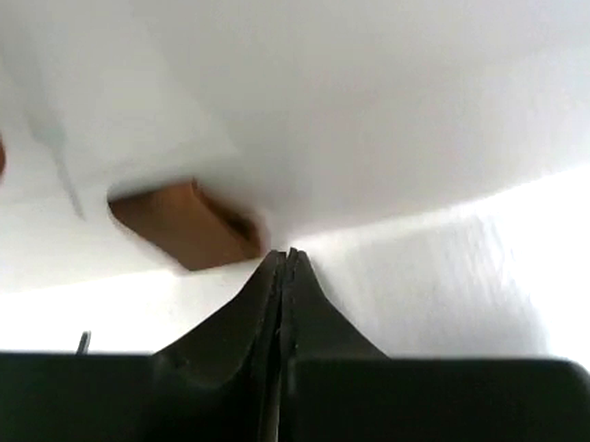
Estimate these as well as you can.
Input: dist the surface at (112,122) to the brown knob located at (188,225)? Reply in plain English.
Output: That's roughly 37 mm.
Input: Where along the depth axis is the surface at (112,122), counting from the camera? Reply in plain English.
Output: About 84 mm.
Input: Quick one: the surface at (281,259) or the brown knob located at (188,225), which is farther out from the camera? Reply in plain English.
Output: That would be the surface at (281,259).
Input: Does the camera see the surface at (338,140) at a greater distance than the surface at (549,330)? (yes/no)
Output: no
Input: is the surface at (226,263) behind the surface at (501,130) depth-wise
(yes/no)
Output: yes
